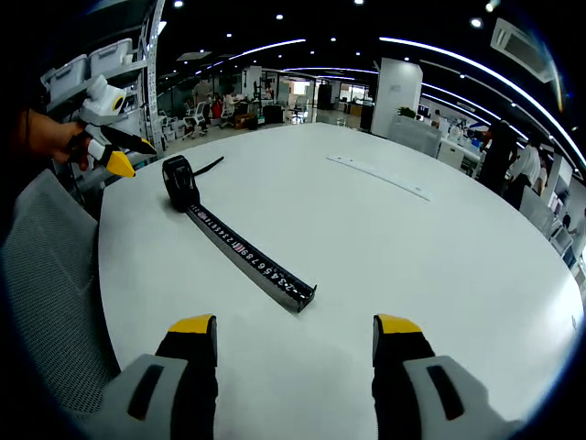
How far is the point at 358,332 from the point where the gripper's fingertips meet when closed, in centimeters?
7.2

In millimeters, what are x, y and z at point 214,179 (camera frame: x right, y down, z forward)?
(-175, -102, 387)

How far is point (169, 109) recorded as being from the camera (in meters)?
3.866

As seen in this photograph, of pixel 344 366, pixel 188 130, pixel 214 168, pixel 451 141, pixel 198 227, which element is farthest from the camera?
pixel 188 130

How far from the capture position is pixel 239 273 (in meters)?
0.204

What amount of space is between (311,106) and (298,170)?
547.3 centimetres

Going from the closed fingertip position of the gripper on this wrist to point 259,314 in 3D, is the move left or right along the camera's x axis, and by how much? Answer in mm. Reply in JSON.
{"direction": "left", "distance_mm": 38}

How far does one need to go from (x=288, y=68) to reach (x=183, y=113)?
11.345ft

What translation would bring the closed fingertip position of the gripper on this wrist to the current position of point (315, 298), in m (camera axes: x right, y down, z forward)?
(0.016, 0.010, 0.060)

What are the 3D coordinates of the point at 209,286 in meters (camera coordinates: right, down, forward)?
(-0.092, 0.064, 0.186)

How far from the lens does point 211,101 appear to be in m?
3.836

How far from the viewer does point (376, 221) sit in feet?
0.965

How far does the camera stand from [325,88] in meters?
4.520

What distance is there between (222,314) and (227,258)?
0.240ft

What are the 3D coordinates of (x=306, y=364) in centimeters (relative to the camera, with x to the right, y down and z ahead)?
(0.9, 11.4, 13.1)

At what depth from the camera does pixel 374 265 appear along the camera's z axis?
222 mm

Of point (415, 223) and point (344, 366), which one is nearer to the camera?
point (344, 366)

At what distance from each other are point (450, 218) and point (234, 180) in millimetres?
476

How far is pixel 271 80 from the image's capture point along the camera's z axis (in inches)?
180.12

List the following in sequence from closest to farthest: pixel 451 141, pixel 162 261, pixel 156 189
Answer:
1. pixel 162 261
2. pixel 156 189
3. pixel 451 141

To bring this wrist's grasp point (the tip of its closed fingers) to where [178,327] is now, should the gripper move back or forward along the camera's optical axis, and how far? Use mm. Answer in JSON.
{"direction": "back", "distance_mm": 47}

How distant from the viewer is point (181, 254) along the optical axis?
217 millimetres

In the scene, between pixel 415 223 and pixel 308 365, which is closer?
pixel 308 365

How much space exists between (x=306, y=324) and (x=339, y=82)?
632.7 centimetres

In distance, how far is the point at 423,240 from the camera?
0.859ft

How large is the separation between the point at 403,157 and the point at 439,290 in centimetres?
63.0

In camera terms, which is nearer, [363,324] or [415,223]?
[363,324]
